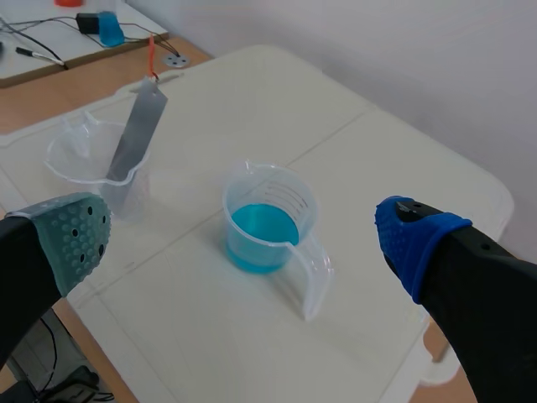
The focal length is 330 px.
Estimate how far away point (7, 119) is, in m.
0.735
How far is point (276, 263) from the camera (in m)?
0.331
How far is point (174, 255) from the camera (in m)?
0.354
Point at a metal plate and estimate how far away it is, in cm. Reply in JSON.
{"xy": [178, 62], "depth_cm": 96.7}
